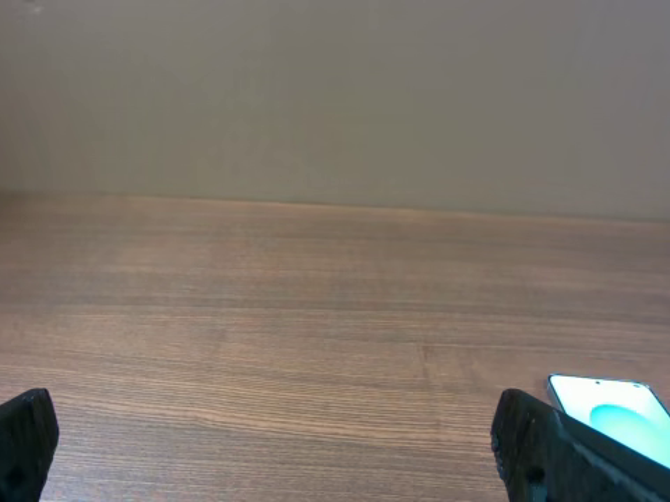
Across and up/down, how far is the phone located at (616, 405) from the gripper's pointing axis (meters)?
Right: 0.234 meters, down: 0.160 meters

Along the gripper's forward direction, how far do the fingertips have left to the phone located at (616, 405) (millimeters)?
Around 162 millimeters

